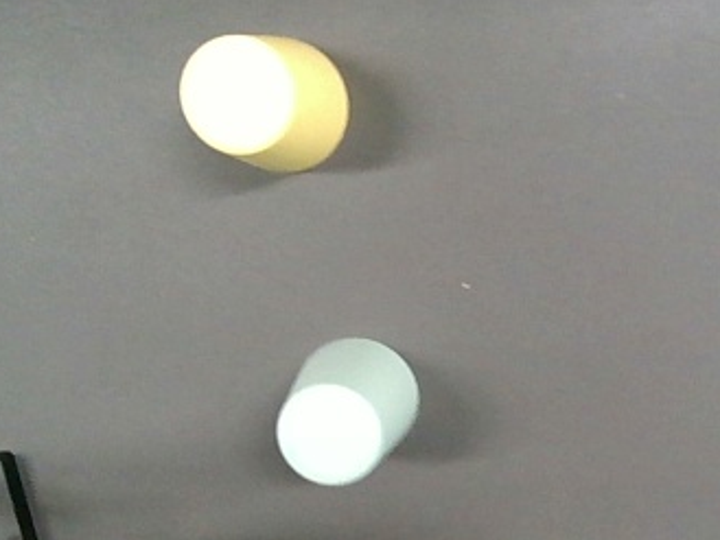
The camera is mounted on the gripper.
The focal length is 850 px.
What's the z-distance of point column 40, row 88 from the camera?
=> 540 mm
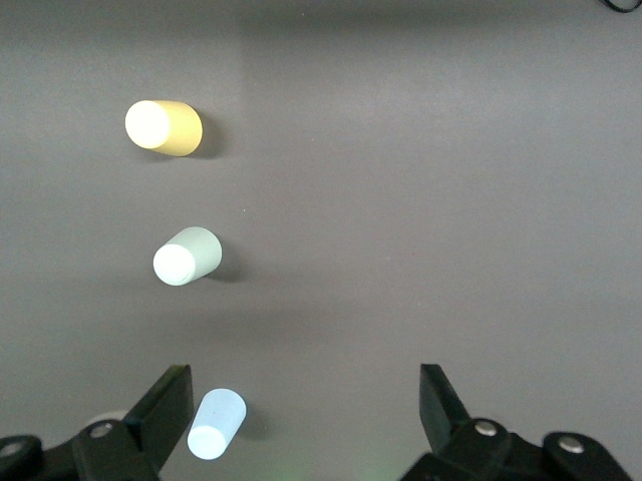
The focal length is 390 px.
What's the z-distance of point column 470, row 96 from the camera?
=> 522 mm
